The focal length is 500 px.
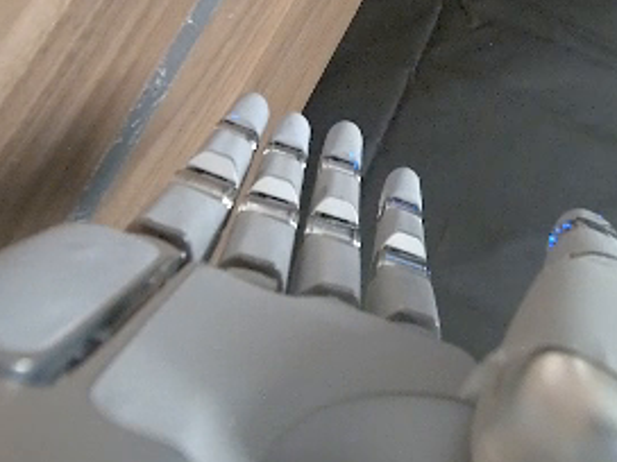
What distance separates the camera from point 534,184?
0.477m

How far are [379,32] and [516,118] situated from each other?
0.167m

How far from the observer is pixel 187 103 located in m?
0.274

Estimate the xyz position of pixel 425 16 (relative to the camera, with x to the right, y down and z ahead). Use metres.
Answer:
(0.127, -0.215, 0.514)

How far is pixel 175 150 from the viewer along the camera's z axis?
0.953 ft

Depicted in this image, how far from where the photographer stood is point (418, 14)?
516mm

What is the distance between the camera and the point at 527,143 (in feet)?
1.581

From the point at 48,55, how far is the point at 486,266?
15.95 inches

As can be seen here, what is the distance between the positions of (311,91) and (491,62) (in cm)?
19.3

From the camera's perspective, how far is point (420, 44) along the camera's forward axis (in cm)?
51.0

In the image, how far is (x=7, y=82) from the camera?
16.8 cm

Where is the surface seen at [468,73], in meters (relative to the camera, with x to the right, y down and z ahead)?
(0.169, -0.153, 0.498)

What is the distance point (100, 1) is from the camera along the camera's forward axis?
0.600ft

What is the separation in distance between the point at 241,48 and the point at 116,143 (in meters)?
0.098

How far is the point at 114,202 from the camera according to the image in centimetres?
26.2

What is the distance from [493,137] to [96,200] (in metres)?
0.378

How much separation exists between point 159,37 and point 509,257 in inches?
14.81

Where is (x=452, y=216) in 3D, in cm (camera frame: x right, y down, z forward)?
(14.4, -1.4, 48.2)
